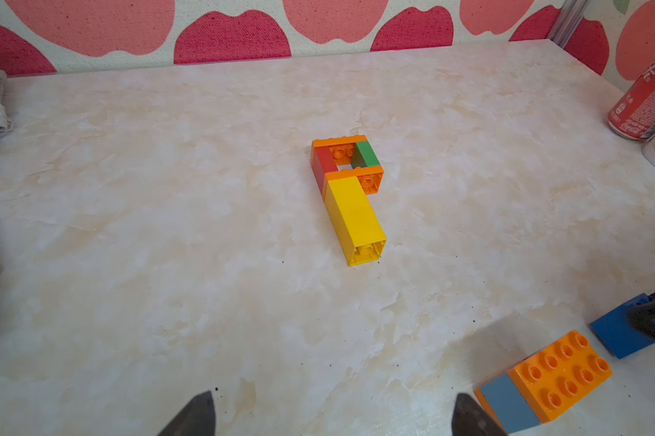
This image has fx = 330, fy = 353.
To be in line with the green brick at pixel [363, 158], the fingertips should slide 1.3 inches right.
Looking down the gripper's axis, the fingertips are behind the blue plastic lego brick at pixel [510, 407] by 3.3 inches.
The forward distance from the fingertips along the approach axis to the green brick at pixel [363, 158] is 11.3 inches.
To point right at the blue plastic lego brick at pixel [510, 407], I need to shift 4.8 inches right and 4.7 inches down.
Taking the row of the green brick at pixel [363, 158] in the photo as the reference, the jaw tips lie below it.
